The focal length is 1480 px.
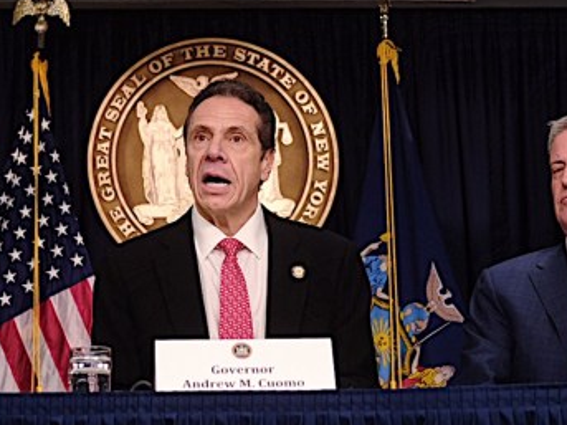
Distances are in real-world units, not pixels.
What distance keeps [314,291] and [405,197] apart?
5.55 ft

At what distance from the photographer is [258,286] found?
406cm

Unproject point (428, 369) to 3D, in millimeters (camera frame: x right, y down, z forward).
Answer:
(546, 590, 5589)

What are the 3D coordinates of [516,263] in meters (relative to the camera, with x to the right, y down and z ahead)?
(0.67, 0.15, 4.31)

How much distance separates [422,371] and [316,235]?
1577 millimetres

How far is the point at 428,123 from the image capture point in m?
5.99

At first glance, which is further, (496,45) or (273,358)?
(496,45)

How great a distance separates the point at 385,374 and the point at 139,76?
156 centimetres

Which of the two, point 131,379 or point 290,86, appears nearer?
point 131,379

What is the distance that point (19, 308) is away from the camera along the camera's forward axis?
5.34m

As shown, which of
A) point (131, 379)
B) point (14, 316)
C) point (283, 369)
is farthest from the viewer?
point (14, 316)

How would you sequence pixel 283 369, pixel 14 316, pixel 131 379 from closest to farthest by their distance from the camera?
pixel 283 369, pixel 131 379, pixel 14 316

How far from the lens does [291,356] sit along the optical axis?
300cm

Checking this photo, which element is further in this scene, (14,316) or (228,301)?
(14,316)

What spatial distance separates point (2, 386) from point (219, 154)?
161 cm

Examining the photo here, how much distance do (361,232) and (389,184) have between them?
0.21 m

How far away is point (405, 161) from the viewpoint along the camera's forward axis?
5.68 meters

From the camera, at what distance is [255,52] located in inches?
236

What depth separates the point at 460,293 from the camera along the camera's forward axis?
5727 millimetres

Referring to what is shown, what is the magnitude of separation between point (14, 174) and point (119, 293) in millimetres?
1720

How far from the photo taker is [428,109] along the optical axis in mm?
6005

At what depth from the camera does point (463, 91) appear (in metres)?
6.04

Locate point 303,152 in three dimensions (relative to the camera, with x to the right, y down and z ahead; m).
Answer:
(0.08, -0.24, 5.94)
